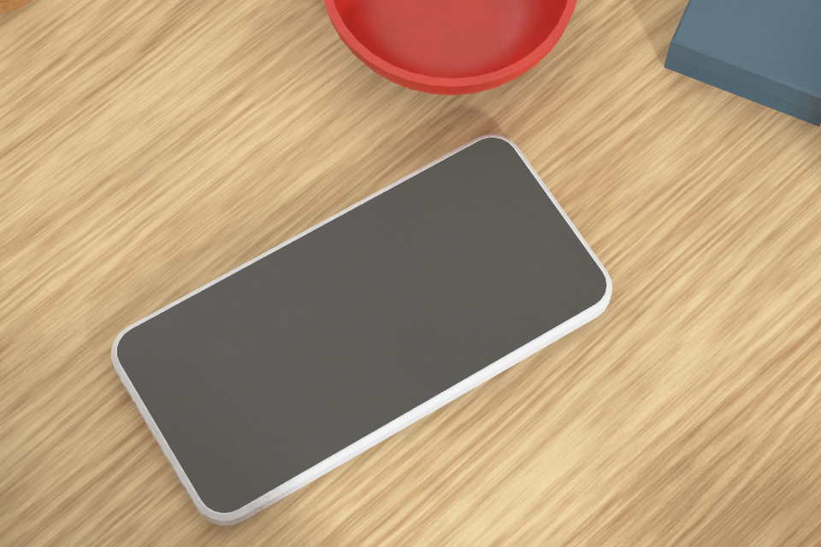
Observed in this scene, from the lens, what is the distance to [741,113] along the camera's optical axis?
63.3 cm

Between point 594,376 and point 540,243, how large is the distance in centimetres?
4.6

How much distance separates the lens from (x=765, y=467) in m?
0.582

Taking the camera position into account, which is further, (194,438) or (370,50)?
(370,50)

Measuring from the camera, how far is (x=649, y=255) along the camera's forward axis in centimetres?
61.1

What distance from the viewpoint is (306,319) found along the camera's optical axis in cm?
59.1

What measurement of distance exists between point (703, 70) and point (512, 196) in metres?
0.080

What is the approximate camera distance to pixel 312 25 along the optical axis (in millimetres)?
644

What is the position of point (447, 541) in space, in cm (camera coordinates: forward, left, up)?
(57.1, -1.1, -8.1)

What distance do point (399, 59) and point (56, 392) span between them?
158 millimetres

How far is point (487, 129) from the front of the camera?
62.9 cm

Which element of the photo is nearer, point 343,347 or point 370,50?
point 343,347

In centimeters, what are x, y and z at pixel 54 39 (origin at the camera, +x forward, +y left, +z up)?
(64.0, 12.0, 7.9)

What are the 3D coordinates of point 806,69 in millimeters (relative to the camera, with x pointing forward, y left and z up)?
(619, -129, 66)

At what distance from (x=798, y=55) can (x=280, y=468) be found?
21.7 centimetres

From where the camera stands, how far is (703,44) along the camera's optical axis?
62.2 centimetres

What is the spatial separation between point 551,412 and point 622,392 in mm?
23

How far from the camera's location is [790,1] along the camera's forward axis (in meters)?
0.629

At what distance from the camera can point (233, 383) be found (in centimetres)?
58.2

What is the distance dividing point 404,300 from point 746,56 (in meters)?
0.139
